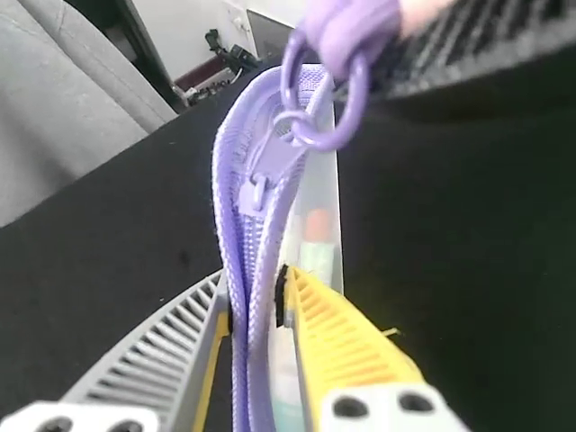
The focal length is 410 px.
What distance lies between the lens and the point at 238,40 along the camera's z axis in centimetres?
148.7

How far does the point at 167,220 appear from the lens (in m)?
0.37

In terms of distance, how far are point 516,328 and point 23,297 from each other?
388 millimetres

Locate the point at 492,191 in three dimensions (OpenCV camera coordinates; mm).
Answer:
(175, -16, 334)

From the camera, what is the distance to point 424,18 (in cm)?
9.2

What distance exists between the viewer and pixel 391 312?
29.0 centimetres

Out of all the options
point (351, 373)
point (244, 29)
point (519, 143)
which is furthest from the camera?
point (244, 29)

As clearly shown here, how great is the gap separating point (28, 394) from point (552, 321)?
36.7 centimetres

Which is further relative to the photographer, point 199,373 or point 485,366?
point 485,366

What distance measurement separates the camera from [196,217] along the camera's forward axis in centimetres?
36.3

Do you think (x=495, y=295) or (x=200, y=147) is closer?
(x=495, y=295)

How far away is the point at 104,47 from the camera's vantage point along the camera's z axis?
574 mm

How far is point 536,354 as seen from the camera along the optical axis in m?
0.25

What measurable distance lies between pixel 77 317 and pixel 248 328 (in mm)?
260

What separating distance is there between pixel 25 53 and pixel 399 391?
56.6cm

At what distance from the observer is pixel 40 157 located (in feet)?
1.74

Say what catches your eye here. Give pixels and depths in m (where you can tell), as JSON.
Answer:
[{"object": "purple ring", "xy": [356, 94]}, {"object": "pouch", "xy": [232, 172], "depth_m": 0.127}, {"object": "slider", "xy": [258, 191], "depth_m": 0.126}]

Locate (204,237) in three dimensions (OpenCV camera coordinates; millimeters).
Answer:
(-62, 22, 347)
